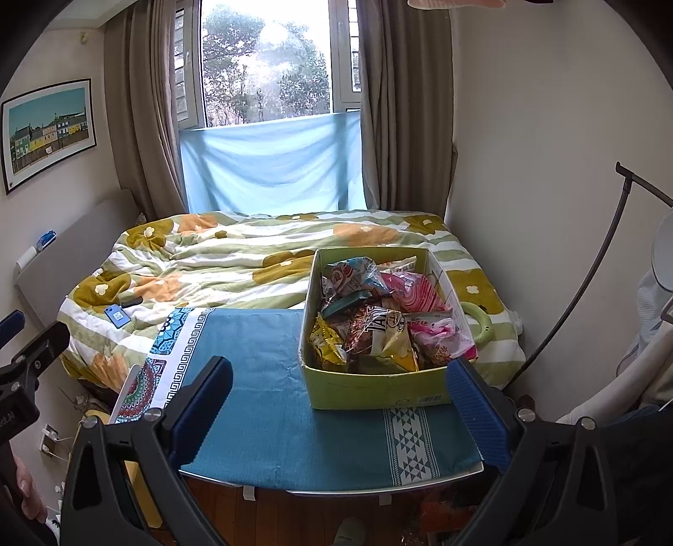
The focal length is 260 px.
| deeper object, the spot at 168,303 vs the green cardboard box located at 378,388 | the spot at 168,303 |
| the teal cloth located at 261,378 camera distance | 0.418 m |
